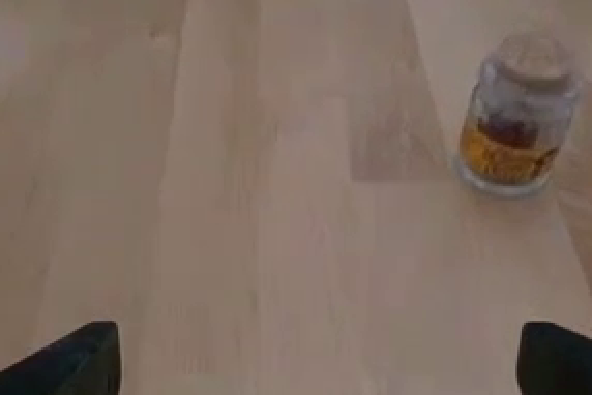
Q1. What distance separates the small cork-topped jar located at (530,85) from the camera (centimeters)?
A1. 24.9

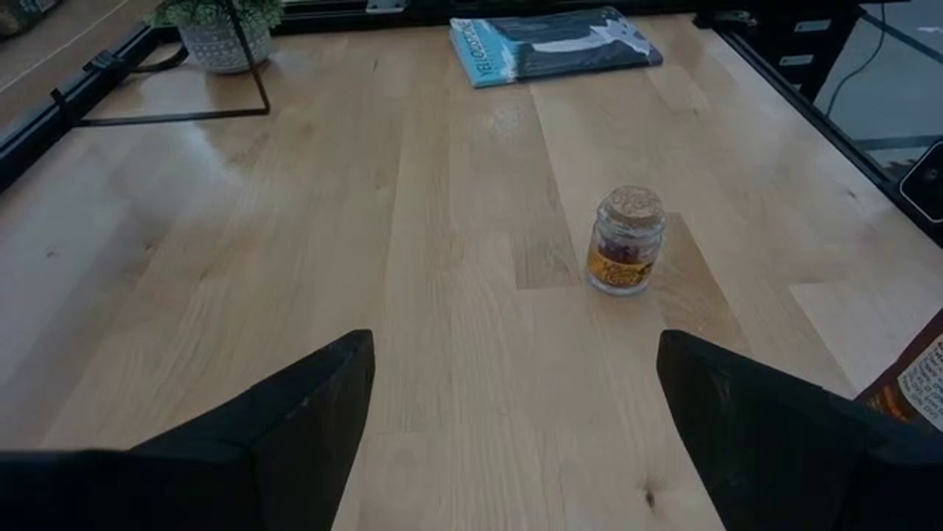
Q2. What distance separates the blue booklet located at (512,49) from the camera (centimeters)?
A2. 54.2

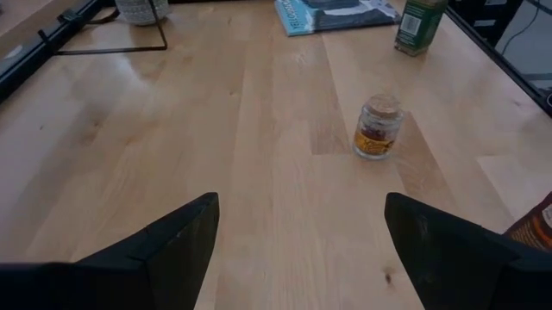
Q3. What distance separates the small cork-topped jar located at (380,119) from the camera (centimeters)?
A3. 25.8

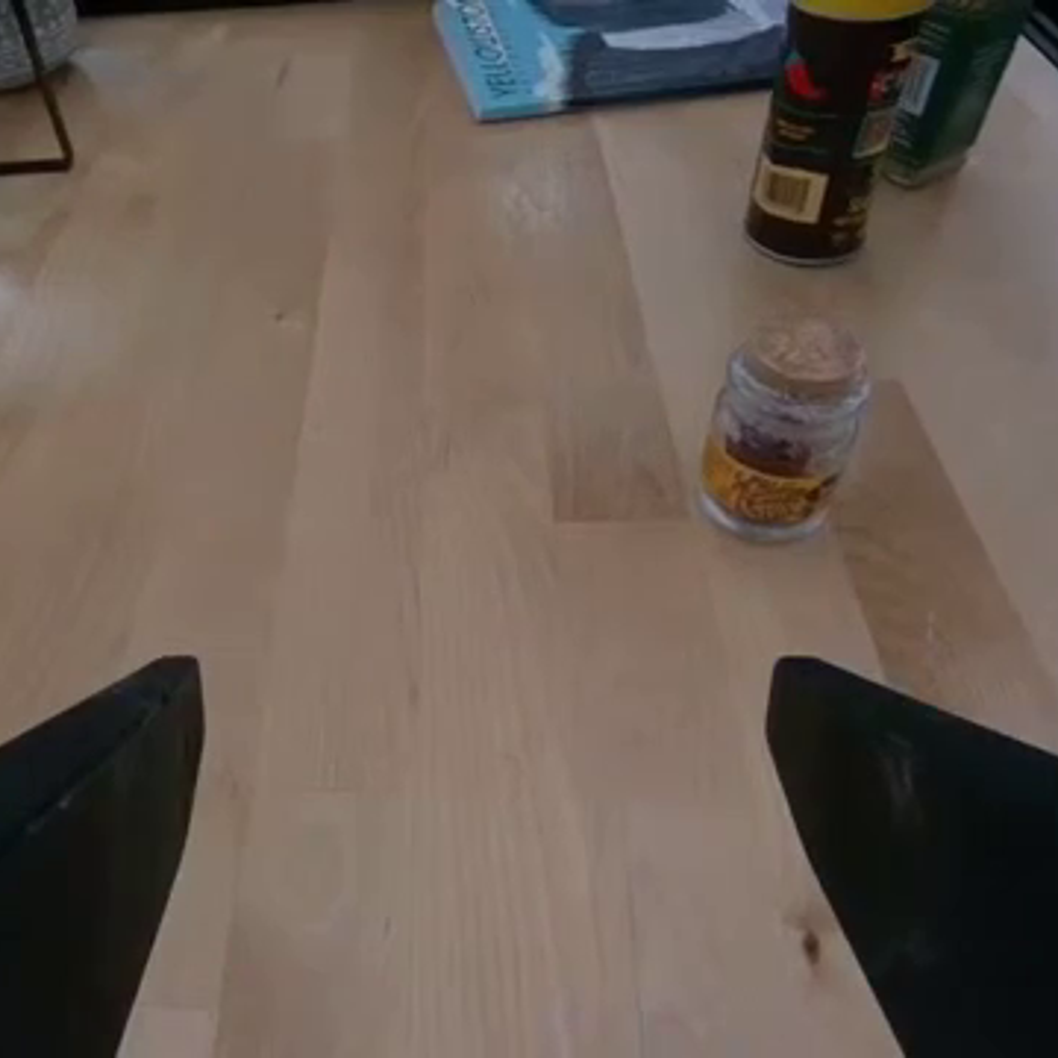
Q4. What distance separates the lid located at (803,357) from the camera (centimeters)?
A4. 26.1

